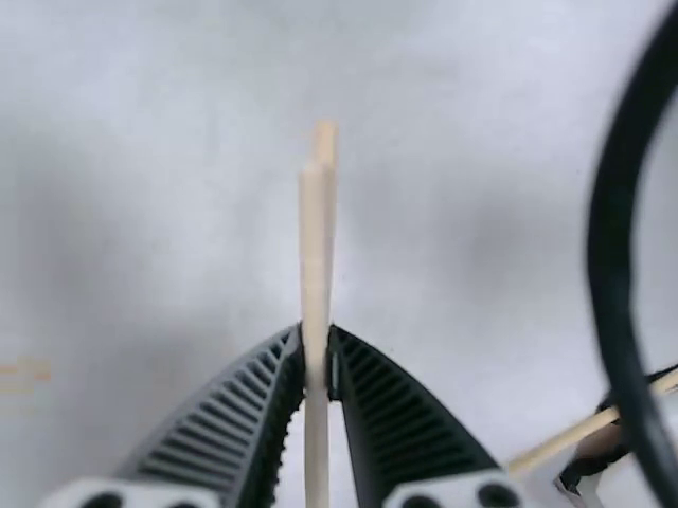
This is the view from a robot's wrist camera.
Input: Which one is closer to the lens, the spot at (50, 189) or the spot at (583, 383), in this image?
(A) the spot at (583, 383)
(B) the spot at (50, 189)
Output: (B) the spot at (50, 189)
Input: The spot at (415, 42) or the spot at (201, 364), farther from camera?
(A) the spot at (415, 42)
(B) the spot at (201, 364)
Output: (B) the spot at (201, 364)
Input: How far away does the spot at (518, 341) sit from the point where this was shot?
(A) 20 centimeters
(B) 37 centimeters
Output: (A) 20 centimeters
Input: how far away is the spot at (664, 241) from the camera in this shot
(A) 29 centimeters
(B) 66 centimeters
(C) 19 centimeters
(D) 43 centimeters
Output: (C) 19 centimeters
Input: How far into the scene is the spot at (505, 245), counting from the camera?
(A) 17 centimeters
(B) 26 centimeters
Output: (A) 17 centimeters
